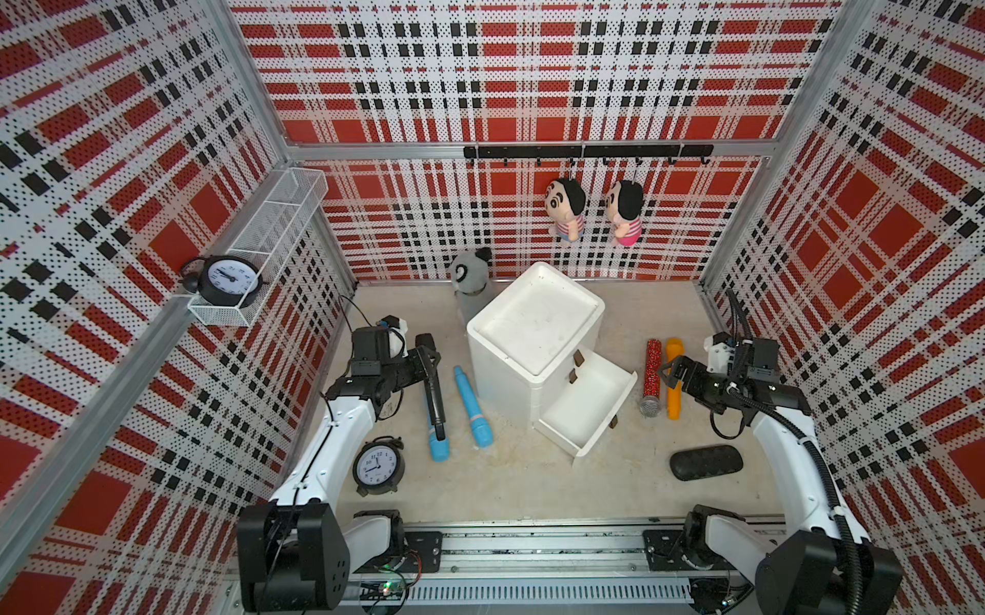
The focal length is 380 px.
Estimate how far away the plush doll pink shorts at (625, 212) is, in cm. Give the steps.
Real span: about 16.6 cm
Opposite edges: (625, 179), (625, 244)
Span in pixels = 244 - 179 = 65 px
Distance from the camera = focal length * real span / span in pixels = 380 * 16.6 / 65 = 97.0 cm
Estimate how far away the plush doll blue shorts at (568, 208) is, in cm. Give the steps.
Real span: about 16.1 cm
Opposite edges: (556, 180), (581, 236)
Span in pixels = sqrt((581 - 556)^2 + (236 - 180)^2) = 61 px
Distance from the camera = focal length * real span / span in pixels = 380 * 16.1 / 61 = 100.3 cm
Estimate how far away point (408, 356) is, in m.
0.753
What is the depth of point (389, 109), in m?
0.853
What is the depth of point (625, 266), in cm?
125.9
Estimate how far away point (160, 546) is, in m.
0.599
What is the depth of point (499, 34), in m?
0.749
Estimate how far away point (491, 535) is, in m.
0.781
